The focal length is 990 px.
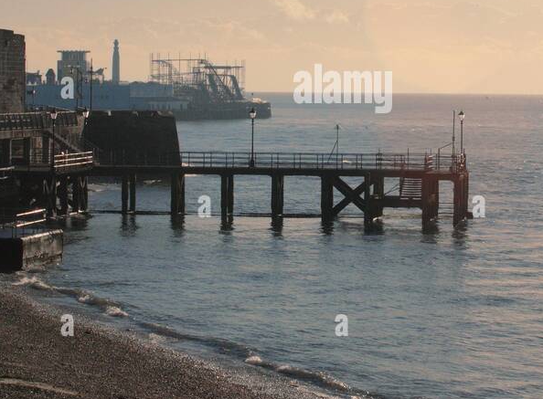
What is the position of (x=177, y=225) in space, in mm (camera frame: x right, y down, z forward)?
(-5809, 1624, 62808)

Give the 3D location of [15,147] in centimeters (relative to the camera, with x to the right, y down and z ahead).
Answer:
(-1615, -334, 6397)

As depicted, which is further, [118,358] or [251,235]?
[251,235]

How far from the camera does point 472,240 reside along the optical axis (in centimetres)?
5829

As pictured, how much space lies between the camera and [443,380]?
95.8 feet

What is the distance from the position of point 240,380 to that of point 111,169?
3829 cm

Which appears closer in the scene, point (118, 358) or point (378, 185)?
point (118, 358)

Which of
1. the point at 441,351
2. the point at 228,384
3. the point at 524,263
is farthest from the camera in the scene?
the point at 524,263

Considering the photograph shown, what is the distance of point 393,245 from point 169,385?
31.7m

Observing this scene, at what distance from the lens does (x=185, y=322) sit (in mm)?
36454

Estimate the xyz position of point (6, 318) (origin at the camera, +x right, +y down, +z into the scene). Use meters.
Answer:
(-8.20, 3.67, 31.90)

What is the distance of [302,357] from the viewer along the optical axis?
31.6 meters

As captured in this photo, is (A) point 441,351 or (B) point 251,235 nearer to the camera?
(A) point 441,351

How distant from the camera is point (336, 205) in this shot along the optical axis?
62.7 metres

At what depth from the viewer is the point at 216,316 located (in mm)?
37661

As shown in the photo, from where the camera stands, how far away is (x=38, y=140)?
66339 millimetres

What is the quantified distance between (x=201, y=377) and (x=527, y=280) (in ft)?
75.4

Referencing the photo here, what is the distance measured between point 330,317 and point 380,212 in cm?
2508

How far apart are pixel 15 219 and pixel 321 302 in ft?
59.9

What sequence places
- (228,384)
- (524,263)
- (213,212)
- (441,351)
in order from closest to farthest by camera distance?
(228,384)
(441,351)
(524,263)
(213,212)

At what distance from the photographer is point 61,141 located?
6554cm

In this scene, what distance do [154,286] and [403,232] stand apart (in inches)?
866

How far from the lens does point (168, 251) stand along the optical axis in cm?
5347
